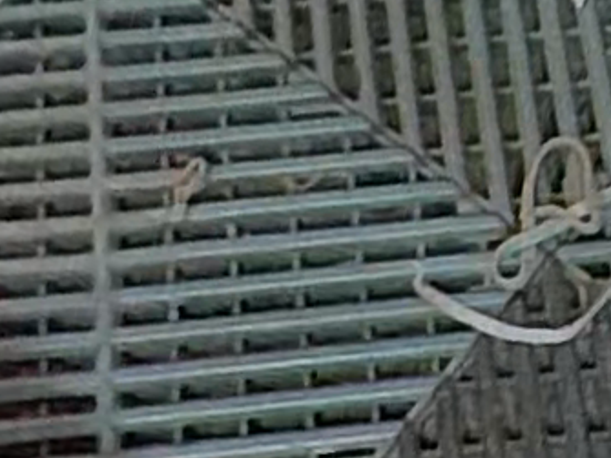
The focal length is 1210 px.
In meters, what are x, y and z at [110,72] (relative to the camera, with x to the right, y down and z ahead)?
(-0.065, -0.052, 0.418)

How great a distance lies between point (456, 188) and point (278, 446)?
10.3 centimetres

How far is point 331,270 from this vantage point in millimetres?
390

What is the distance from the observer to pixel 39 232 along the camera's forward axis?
0.402 meters

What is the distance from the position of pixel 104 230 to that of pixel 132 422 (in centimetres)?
6.5

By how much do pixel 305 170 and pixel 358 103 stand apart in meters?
0.032

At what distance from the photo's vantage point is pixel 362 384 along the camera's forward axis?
37.5cm

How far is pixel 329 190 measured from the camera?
0.397 m

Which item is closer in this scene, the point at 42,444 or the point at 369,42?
the point at 42,444

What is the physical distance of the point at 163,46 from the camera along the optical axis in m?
0.422

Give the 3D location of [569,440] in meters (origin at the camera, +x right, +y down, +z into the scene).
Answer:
(0.082, 0.066, 0.370)

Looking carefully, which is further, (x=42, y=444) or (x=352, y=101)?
(x=352, y=101)

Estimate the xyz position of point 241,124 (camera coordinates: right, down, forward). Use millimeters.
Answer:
(-21, -34, 411)

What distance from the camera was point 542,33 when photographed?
1.369 ft

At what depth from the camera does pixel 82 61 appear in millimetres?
419

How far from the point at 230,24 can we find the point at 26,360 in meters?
0.132

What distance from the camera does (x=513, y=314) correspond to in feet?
1.246

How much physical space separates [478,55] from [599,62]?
41 mm

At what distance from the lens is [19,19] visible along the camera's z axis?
42.9cm

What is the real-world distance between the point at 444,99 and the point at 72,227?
0.428 ft
